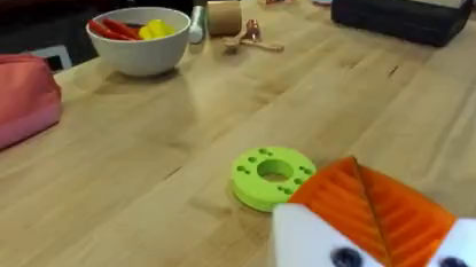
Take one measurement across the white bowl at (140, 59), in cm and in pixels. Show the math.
Actual size ≈ 13.5 cm
Opposite edges: (92, 41), (187, 41)
Apparent size = 187 − 92 = 95 px
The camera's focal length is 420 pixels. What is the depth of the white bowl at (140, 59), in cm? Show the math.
Depth = focal length × actual size ÷ apparent size = 420 × 13.5 ÷ 95 = 59.7 cm
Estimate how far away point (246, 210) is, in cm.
41.1
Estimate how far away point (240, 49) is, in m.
0.734
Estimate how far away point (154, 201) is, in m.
0.421
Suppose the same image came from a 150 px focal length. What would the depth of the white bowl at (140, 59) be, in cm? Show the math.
Depth = focal length × actual size ÷ apparent size = 150 × 13.5 ÷ 95 = 21.3 cm
